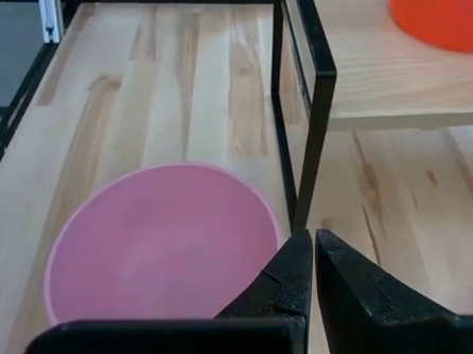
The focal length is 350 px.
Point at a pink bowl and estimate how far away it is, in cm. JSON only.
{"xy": [167, 244], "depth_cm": 29.5}
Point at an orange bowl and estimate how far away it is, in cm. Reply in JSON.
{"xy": [463, 25], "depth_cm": 22.9}
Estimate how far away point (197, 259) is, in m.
0.29
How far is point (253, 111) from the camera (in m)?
0.42
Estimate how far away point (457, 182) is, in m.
0.37
